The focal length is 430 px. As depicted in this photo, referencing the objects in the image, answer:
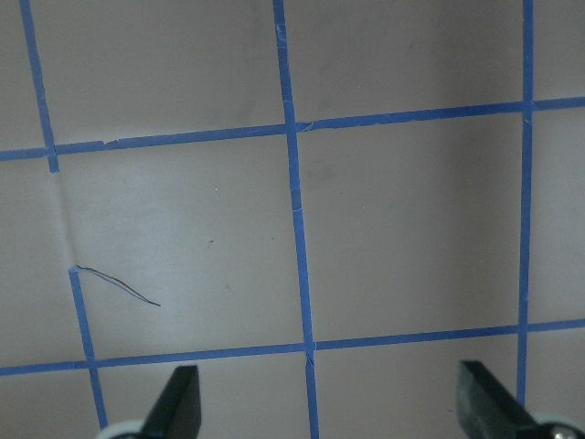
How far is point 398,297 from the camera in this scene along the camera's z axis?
1.529ft

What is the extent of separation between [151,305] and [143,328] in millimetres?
30

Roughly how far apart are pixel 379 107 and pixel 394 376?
29.8 centimetres

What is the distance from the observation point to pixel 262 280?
0.462 metres

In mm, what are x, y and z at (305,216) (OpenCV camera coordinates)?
(12, -3, 448)

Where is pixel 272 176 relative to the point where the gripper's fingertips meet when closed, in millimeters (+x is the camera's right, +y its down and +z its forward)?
(-34, -102, 279)

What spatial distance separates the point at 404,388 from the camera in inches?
19.20

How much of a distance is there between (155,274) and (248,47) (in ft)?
0.836

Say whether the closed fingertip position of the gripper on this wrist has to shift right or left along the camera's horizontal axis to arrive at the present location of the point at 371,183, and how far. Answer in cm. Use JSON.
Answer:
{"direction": "right", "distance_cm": 6.8}

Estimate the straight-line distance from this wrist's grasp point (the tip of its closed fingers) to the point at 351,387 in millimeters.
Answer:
358

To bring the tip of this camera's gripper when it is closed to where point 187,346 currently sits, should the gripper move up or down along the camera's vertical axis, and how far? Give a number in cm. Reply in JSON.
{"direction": "down", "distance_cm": 8.4}

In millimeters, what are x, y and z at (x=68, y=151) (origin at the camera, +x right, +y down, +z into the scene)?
(-231, -70, 433)

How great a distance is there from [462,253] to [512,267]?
0.187ft

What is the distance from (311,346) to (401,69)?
30.8 cm

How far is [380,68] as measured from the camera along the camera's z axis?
0.418 m

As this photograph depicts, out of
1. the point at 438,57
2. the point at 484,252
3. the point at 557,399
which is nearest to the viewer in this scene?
the point at 438,57

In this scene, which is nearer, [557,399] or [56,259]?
[56,259]

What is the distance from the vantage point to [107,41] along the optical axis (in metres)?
0.412

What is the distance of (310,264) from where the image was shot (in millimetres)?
458

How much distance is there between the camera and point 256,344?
1.565 ft

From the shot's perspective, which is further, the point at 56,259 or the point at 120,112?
the point at 56,259

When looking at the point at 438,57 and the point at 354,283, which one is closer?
the point at 438,57

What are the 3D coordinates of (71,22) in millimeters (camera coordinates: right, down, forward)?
(-215, -191, 409)

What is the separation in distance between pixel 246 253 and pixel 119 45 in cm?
24.2

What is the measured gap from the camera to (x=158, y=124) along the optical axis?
429 mm

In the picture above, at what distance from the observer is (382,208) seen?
44.6cm

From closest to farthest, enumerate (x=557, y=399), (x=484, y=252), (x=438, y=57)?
1. (x=438, y=57)
2. (x=484, y=252)
3. (x=557, y=399)
